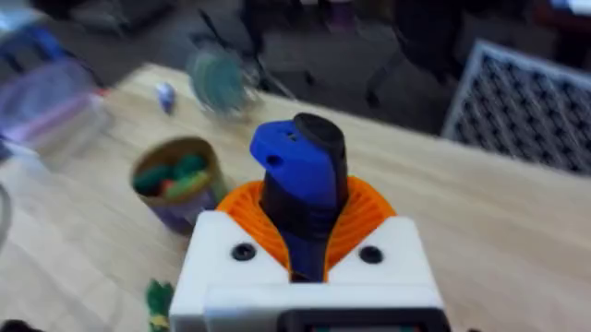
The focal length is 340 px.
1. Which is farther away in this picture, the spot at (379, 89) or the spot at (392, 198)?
the spot at (379, 89)
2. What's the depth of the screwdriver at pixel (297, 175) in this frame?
around 6.2 inches
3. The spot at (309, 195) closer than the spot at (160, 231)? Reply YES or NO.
YES
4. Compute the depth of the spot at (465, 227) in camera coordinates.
around 19.8 inches
